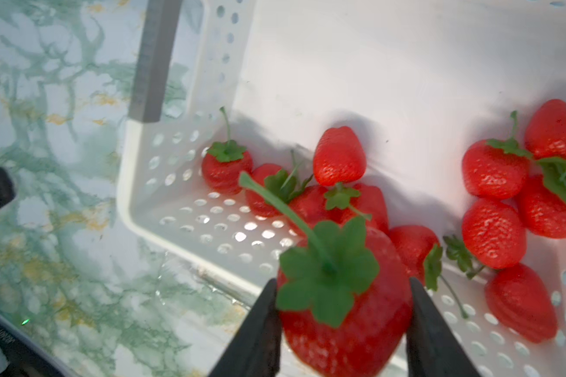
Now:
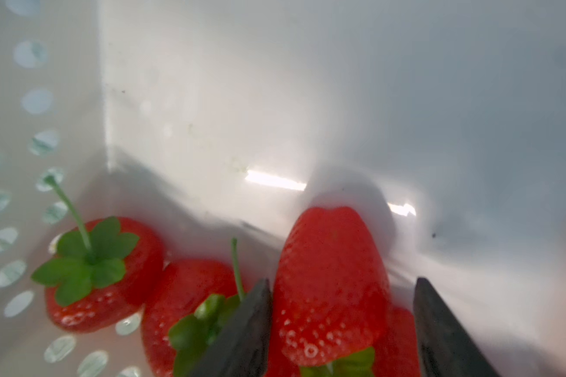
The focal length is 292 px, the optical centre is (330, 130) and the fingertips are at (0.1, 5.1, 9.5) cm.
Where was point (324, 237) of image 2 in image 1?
[338, 136]
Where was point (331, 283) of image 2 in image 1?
[342, 152]
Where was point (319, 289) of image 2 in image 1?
[337, 154]
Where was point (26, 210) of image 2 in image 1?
[204, 126]
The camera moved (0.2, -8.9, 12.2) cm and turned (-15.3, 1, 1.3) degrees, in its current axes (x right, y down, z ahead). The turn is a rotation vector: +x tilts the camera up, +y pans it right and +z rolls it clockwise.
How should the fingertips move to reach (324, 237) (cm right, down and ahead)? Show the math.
Same point in image 1: (338, 136)
Lens distortion: small
Without the rotation = (338, 136) rotated by (15.3, -1, -1.3) degrees = (332, 56)
Shift in y = 56 − 237 = -181 px
Pixels from centre = 56 − 130 = -74 px
Depth = (focal length × move down − pixels from centre × move ahead) / shift = (292 × (-8.9) − (-74) × 12.2) / (-181) = (-2598.8 − (-902.8)) / (-181) = -1696 / (-181) = 9.4 cm
Right of the camera ≈ -0.2 cm
Down from the camera ≈ 3.2 cm
Offset = (right, down, depth) − fingertips = (-0.2, 3.2, 9.4) − (0.1, 5.1, 9.5) = (-0.3, -1.9, -0.1) cm
Would closing now pinch that exact spot? maybe
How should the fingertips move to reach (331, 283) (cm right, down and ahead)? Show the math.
Same point in image 1: (342, 152)
Lens distortion: small
Without the rotation = (342, 152) rotated by (15.3, -1, -1.3) degrees = (337, 73)
Shift in y = 73 − 283 = -210 px
Pixels from centre = 73 − 130 = -57 px
Depth = (focal length × move down − pixels from centre × move ahead) / shift = (292 × (-8.9) − (-57) × 12.2) / (-210) = (-2598.8 − (-695.4)) / (-210) = -1903.4 / (-210) = 9.1 cm
Right of the camera ≈ 0.0 cm
Down from the camera ≈ 4.4 cm
Offset = (right, down, depth) − fingertips = (0.0, 4.4, 9.1) − (0.1, 5.1, 9.5) = (-0.1, -0.7, -0.4) cm
Would closing now pinch that exact spot? yes
